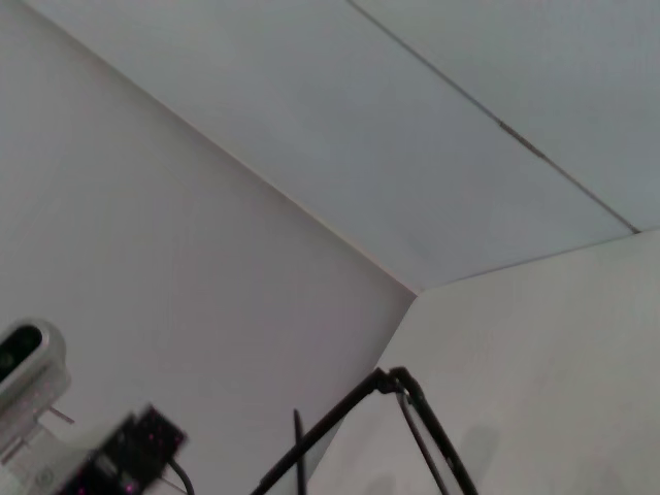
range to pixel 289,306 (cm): 84
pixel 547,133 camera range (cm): 48
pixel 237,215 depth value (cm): 83
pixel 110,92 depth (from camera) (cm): 76
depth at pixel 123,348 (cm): 76
